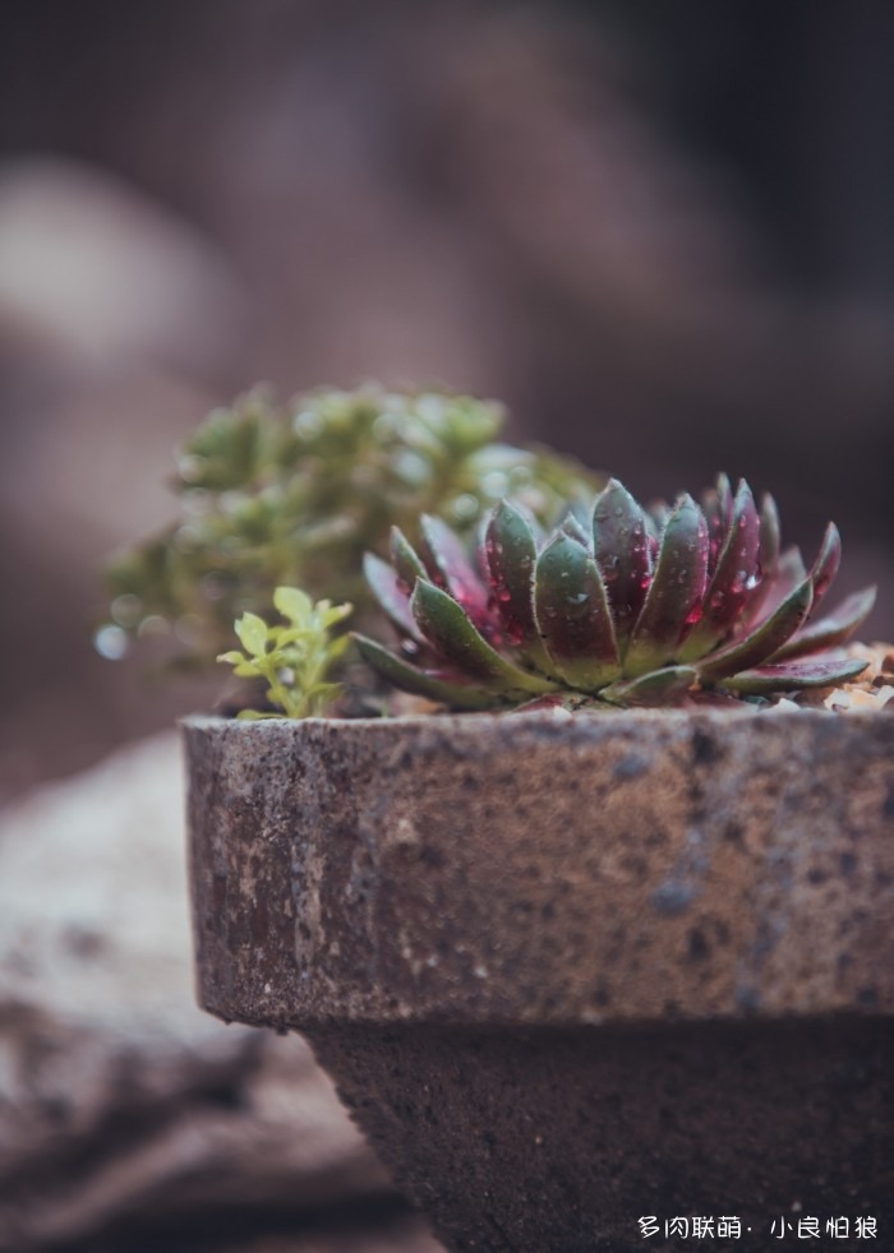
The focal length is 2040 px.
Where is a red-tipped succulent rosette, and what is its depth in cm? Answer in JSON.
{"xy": [613, 605], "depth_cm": 23.8}
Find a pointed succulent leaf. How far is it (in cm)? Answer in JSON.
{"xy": [671, 590], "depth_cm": 23.2}
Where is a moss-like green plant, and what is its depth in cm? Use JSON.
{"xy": [322, 503], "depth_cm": 32.3}
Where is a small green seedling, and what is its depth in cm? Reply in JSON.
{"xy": [291, 653], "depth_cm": 26.1}
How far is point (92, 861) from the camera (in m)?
0.381
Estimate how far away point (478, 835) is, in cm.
21.1
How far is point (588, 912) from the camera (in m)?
0.208
